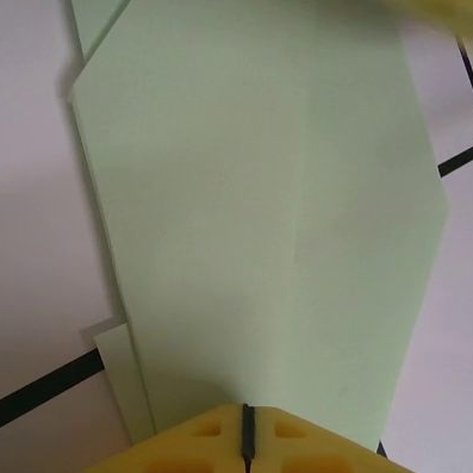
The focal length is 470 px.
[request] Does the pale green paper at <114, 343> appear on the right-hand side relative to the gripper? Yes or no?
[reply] No
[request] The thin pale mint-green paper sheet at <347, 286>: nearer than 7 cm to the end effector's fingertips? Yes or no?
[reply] Yes
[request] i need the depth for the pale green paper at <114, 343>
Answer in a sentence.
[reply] The z-distance from the camera to the pale green paper at <114, 343> is 8.6 cm.
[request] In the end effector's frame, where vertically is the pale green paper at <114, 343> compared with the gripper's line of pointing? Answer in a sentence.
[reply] In the gripper's frame, the pale green paper at <114, 343> sits relative to its pointing line, up or down, at 2.0 cm up.
